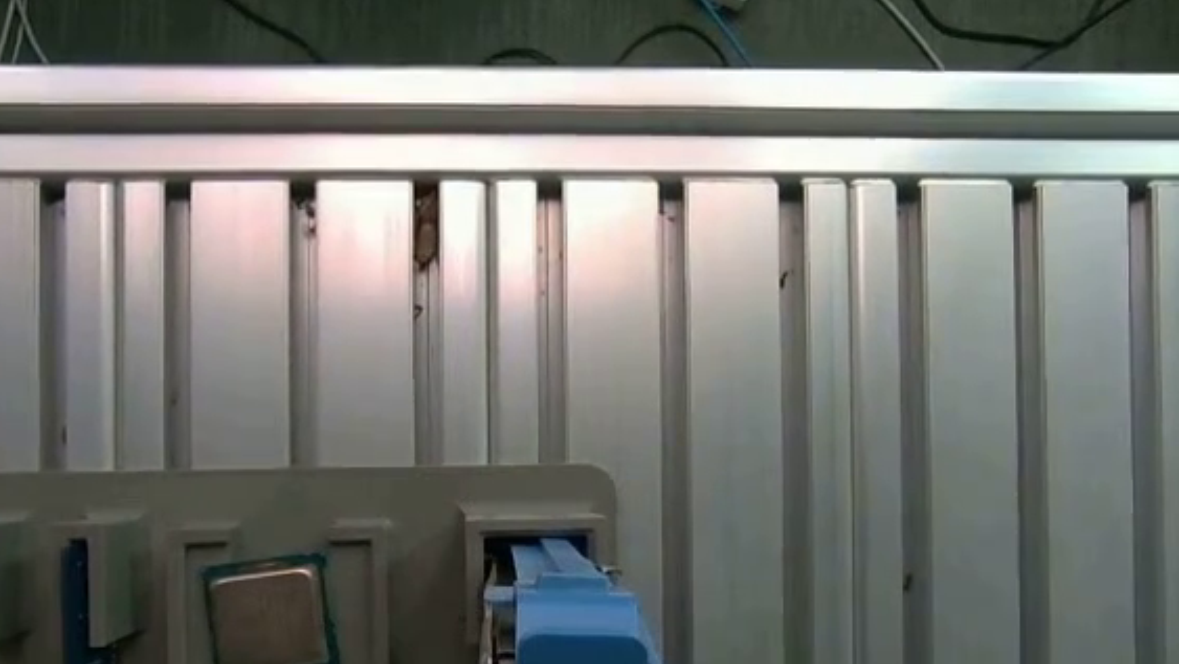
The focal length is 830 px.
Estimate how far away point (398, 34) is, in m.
1.121
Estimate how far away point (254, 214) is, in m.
0.268
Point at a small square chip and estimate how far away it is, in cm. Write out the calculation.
Location: (273, 633)
Opposite edges: (212, 629), (328, 614)
Apparent span = √((328 - 212)² + (629 - 614)²) = 117 px
True span ≈ 3.4 cm
Distance = focal length · true span / apparent span = 830 · 3.4 / 117 = 24.1 cm
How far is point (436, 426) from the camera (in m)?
0.270
